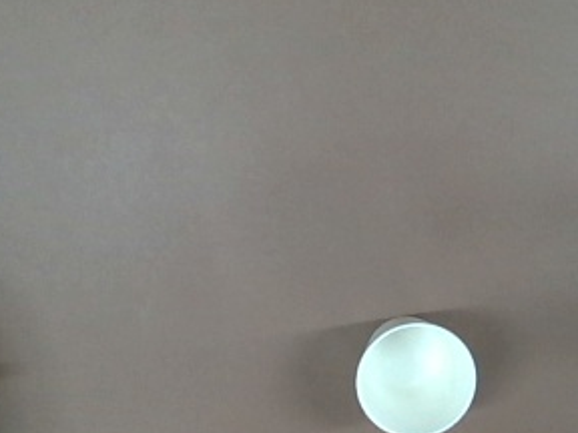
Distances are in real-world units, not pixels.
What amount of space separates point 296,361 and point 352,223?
11.2 cm

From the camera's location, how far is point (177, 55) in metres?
0.575

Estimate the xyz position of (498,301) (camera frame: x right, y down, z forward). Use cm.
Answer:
(15.6, 6.3, 56.8)

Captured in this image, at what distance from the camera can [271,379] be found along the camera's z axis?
58.1 cm

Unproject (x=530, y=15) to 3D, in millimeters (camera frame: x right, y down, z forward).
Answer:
(172, -143, 557)

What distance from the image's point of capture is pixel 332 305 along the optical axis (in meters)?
0.576

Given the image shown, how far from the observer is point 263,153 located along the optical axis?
574 millimetres

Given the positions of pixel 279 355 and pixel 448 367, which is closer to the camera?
pixel 448 367

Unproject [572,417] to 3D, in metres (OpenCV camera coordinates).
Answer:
(0.215, 0.153, 0.568)

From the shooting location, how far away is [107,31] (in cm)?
57.7

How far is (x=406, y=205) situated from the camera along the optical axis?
22.40 inches

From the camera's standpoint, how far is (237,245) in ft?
1.897

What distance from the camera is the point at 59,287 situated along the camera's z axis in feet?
1.930

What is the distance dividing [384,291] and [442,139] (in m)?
0.119

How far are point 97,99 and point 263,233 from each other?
15.4 cm

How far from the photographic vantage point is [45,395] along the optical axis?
593mm

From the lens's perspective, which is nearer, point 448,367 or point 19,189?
point 448,367

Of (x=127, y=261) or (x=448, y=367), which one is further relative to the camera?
(x=127, y=261)

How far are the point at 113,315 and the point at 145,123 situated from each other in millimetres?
145

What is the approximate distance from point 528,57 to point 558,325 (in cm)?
19.7

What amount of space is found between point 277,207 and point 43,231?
6.89 inches
